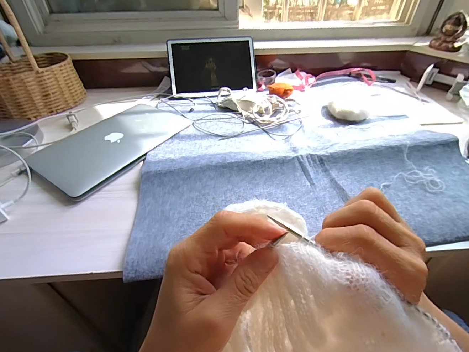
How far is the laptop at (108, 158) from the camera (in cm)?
55.0
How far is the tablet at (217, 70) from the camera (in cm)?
72.5
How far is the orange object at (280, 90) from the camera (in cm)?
68.8
